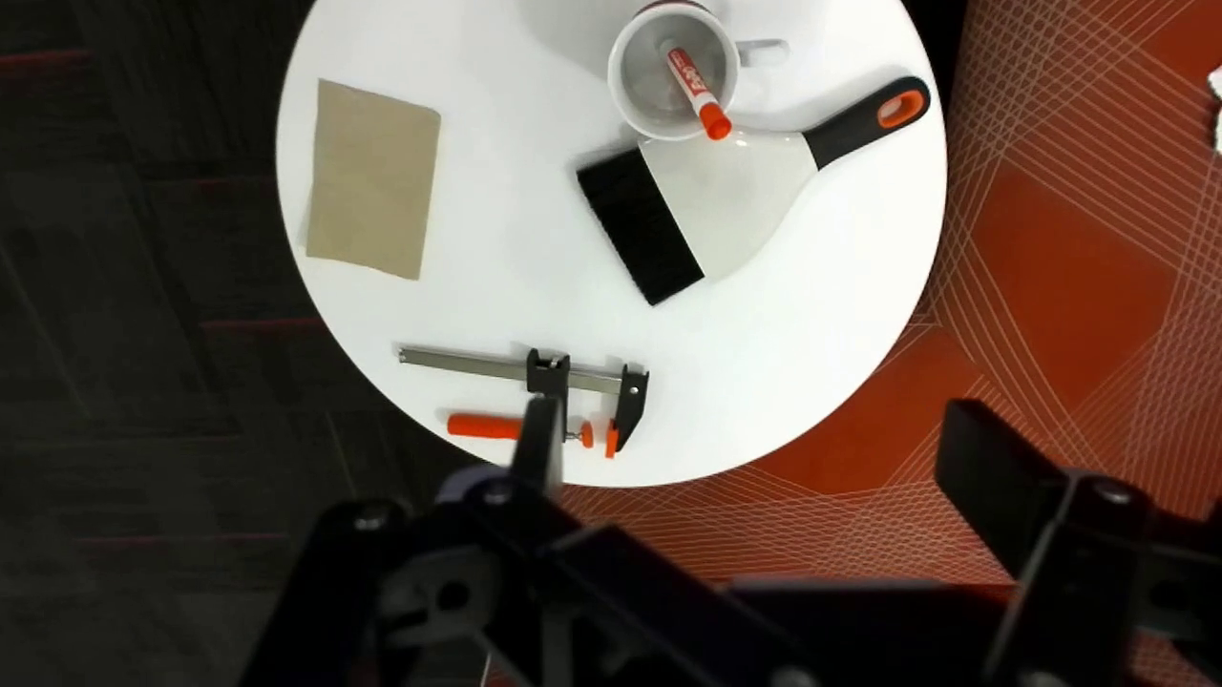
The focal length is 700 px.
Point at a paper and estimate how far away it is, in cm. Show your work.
Position in the image: (371, 180)
Edges: (358, 264), (381, 95)
Size in the image = √((381 − 358)² + (264 − 95)²) = 171 px
Real size ≈ 15.6 cm
Depth = focal length × real size / size in the image = 700 × 15.6 / 171 = 63.9 cm
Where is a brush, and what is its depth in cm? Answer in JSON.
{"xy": [732, 202], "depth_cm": 60.5}
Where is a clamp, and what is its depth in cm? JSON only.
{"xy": [547, 373], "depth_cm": 69.6}
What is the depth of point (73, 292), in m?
1.452
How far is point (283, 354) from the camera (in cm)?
149.6
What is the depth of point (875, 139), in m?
0.586
